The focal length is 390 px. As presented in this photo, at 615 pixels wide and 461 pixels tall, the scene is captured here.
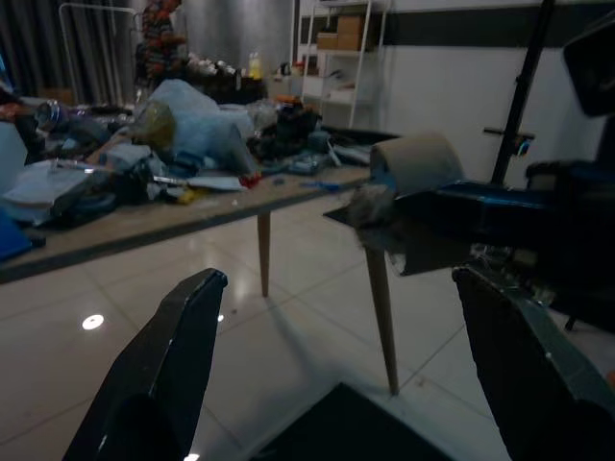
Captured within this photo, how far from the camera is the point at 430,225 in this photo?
0.201 metres

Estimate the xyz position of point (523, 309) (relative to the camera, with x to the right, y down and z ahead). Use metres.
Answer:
(0.043, 0.017, 0.080)

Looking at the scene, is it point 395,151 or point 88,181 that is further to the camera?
point 88,181

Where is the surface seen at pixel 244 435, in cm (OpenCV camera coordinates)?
(-18.3, 54.4, 101.0)

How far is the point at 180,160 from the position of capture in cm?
62.4

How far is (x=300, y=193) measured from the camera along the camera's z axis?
2.023ft

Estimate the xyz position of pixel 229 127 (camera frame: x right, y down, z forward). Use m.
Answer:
(-0.153, -0.180, 0.698)

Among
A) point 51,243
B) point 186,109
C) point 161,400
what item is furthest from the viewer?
point 186,109

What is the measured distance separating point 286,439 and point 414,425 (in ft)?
1.176

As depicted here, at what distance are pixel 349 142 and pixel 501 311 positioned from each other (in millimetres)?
801

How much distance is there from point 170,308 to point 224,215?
44.3cm

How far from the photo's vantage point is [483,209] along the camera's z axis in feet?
0.606

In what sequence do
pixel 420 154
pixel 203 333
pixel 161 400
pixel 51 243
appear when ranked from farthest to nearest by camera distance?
pixel 51 243
pixel 420 154
pixel 203 333
pixel 161 400

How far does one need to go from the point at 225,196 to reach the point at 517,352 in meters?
0.530

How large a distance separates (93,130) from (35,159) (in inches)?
5.24

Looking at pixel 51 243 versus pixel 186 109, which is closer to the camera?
pixel 51 243

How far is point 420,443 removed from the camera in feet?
3.378

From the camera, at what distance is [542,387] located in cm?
7.2

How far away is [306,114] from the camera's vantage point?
2.690 feet

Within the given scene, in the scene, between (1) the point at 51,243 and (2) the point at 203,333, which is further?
(1) the point at 51,243

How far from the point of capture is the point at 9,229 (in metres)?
0.380

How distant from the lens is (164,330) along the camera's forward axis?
78 mm

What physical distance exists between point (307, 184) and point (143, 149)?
0.847ft
